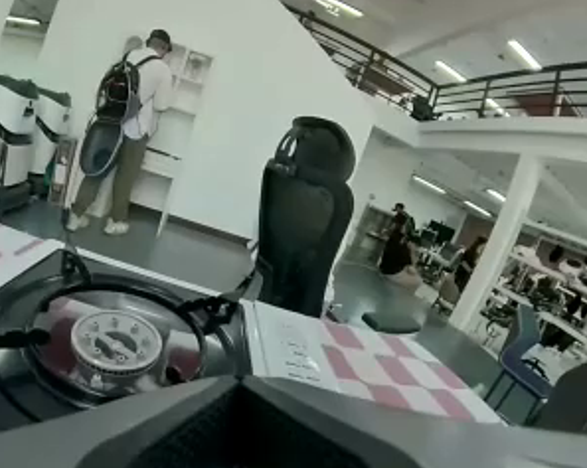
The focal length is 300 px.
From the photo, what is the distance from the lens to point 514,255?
3616mm

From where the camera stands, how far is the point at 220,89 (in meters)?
2.873

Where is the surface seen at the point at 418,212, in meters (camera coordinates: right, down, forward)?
(2.717, -0.468, 6.399)

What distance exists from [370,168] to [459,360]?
3.936 m

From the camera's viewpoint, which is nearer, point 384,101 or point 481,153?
point 481,153

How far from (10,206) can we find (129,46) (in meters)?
1.941

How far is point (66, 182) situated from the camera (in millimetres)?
2241

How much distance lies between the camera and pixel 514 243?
3.582 m

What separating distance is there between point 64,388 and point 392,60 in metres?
6.167

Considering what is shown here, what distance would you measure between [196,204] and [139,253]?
1.107m

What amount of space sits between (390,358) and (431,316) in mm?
3967

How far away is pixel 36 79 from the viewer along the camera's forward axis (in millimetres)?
2202

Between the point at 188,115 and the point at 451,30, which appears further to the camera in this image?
the point at 451,30

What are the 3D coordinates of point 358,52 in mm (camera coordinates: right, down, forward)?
(1224, -3149, 4771)

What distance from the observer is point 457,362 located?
2.812 m

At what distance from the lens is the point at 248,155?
10.400ft

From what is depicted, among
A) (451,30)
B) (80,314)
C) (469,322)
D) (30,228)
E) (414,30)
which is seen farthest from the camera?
(414,30)

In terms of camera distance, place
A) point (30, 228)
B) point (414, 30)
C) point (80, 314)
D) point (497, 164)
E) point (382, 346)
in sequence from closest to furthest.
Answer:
point (80, 314) → point (382, 346) → point (30, 228) → point (497, 164) → point (414, 30)

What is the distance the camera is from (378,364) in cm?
48.8

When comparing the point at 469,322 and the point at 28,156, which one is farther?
the point at 469,322

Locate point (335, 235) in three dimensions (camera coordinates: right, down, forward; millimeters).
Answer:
(103, 5, 744)

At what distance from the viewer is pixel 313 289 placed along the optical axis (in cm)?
82.8

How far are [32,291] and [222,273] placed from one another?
2388mm
